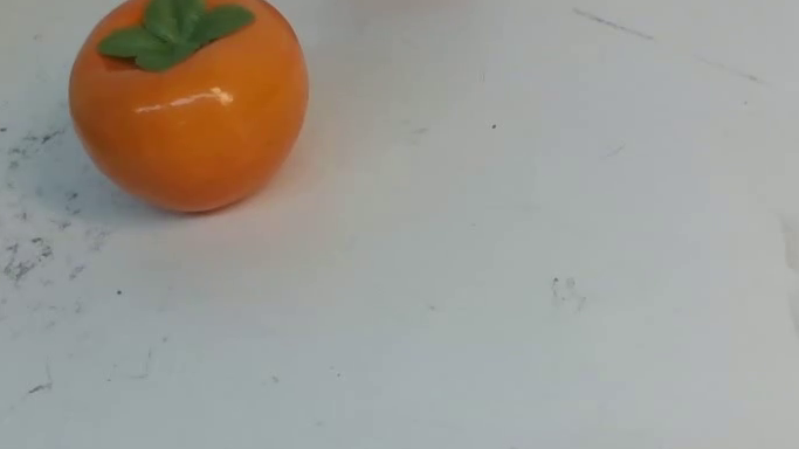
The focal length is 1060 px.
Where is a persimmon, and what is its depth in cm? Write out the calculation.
Position in the image: (187, 75)
Edges: (86, 41), (293, 144)
Size in the image = sqrt((293 - 86)**2 + (144 - 41)**2) = 231 px
Real size ~ 8.0 cm
Depth = focal length * real size / size in the image = 1060 * 8.0 / 231 = 36.7 cm
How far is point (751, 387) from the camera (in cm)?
28.8
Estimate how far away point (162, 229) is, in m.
0.388
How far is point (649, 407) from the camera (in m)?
0.290
